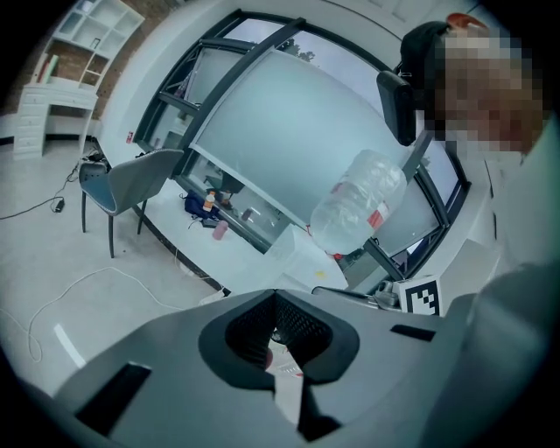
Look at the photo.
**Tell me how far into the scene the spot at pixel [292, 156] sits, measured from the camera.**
About 97.6 centimeters.

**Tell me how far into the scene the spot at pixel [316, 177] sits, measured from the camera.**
About 100.0 centimeters.

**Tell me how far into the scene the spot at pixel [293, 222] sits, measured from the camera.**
About 118.3 centimeters.

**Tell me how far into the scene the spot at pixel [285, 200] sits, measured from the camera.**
About 108.5 centimeters.

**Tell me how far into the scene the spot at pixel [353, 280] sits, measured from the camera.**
About 162.6 centimeters.

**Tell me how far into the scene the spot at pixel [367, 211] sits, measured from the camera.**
About 41.0 centimeters.

